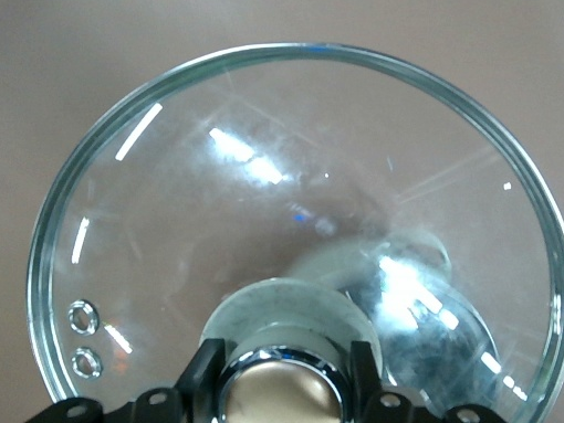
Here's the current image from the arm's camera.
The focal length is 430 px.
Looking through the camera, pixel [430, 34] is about 18 in away.
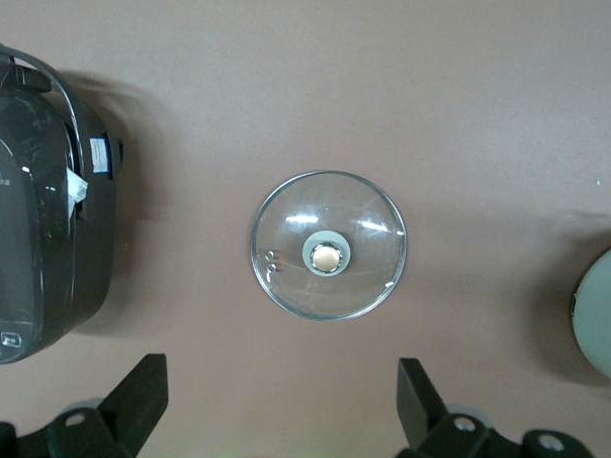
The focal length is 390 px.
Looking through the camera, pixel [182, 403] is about 27 in away.
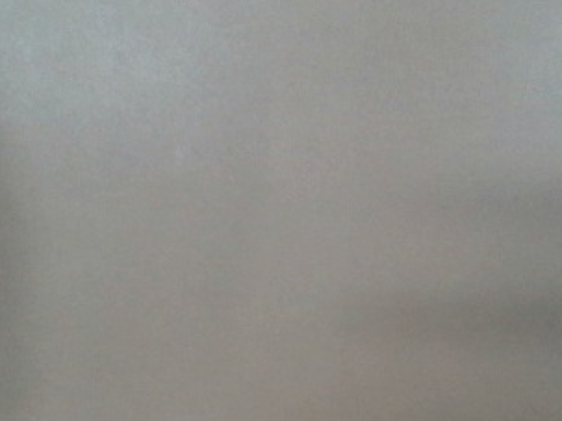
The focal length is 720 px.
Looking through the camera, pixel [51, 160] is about 23 in away.
